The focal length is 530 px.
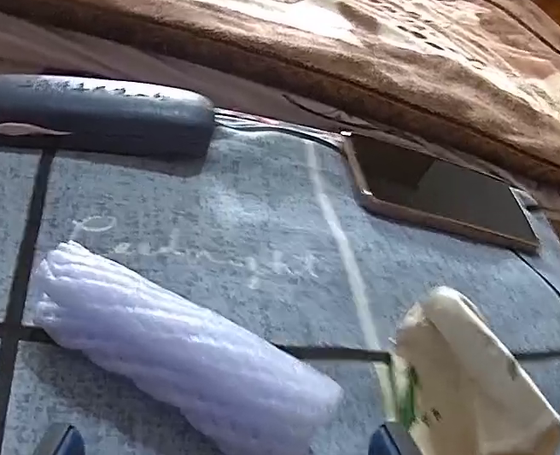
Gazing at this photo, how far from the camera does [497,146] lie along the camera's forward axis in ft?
2.411

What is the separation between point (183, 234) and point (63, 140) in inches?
3.41

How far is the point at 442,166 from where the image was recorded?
1.258 feet

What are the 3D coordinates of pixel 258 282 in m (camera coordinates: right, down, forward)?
(-0.010, 0.025, 0.234)

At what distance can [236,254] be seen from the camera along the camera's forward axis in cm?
24.3

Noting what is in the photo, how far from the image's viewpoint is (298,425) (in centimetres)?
15.7

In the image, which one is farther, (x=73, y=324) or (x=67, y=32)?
(x=67, y=32)

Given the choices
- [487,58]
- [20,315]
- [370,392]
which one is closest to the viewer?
[20,315]

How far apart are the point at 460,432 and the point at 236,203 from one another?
0.517ft

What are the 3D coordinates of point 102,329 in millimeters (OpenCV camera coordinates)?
(-58, 33, 163)

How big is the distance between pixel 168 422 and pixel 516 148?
2.406ft

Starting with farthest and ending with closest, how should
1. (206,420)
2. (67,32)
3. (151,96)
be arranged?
(67,32) → (151,96) → (206,420)

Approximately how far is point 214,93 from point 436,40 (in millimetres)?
791

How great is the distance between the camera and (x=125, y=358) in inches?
6.36

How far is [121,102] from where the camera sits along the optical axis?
0.274 m

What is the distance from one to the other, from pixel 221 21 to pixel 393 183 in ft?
1.363

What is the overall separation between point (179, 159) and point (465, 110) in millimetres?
581

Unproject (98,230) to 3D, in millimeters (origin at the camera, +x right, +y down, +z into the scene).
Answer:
(-80, 0, 225)

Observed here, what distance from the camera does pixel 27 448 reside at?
0.143 meters

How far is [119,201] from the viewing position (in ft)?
0.802

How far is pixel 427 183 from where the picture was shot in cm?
35.2

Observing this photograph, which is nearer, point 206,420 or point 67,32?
point 206,420

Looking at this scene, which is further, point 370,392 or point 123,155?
point 123,155
